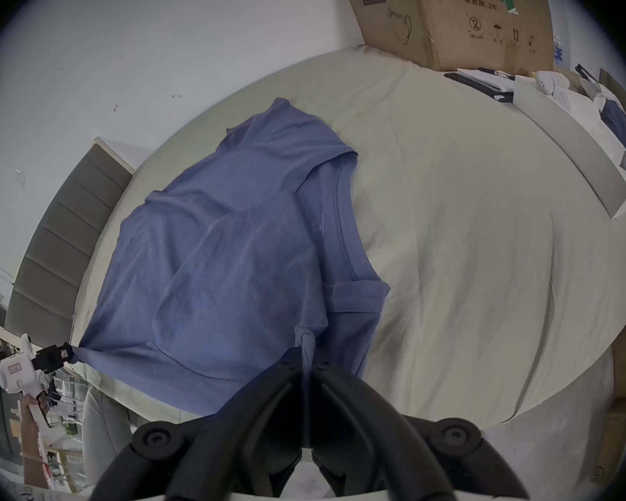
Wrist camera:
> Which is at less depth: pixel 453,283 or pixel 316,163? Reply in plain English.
Pixel 453,283 is closest.
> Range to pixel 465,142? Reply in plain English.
The camera is 0.201 m from pixel 465,142.
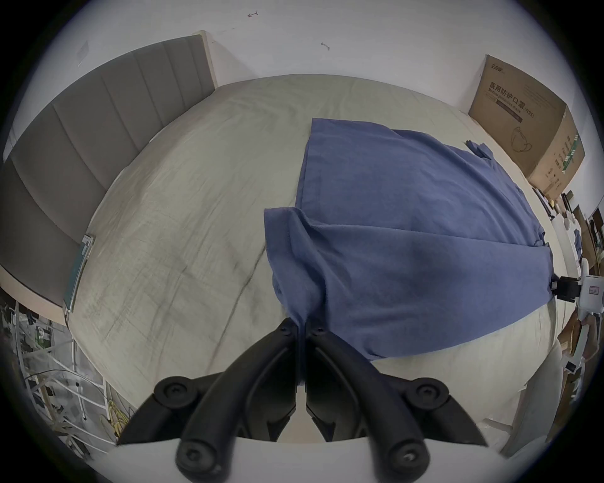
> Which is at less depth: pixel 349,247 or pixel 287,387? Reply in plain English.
Pixel 287,387 is closest.
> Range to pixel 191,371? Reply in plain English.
The camera is 0.112 m from pixel 191,371.
